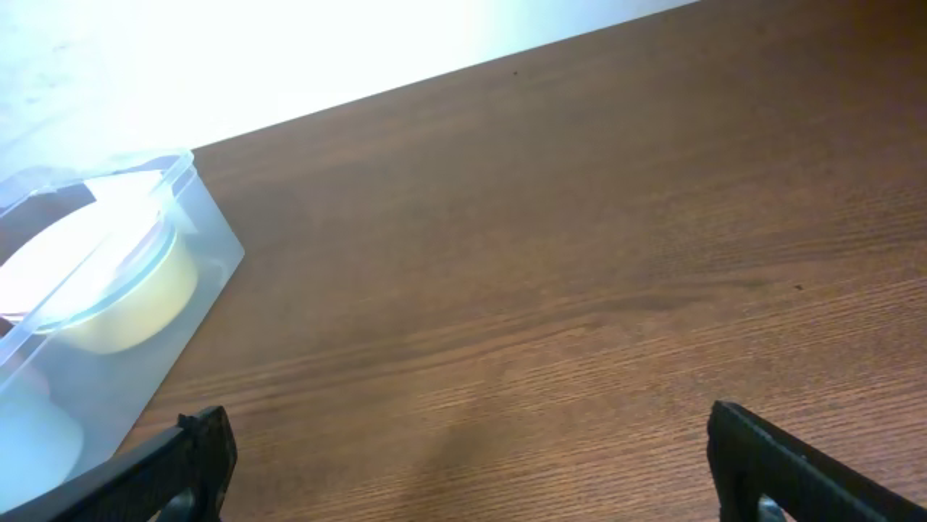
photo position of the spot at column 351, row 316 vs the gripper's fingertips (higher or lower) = higher
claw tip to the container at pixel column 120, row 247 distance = 27.2 cm
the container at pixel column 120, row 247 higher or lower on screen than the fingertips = higher
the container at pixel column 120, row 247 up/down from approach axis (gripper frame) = down: 3.7 cm
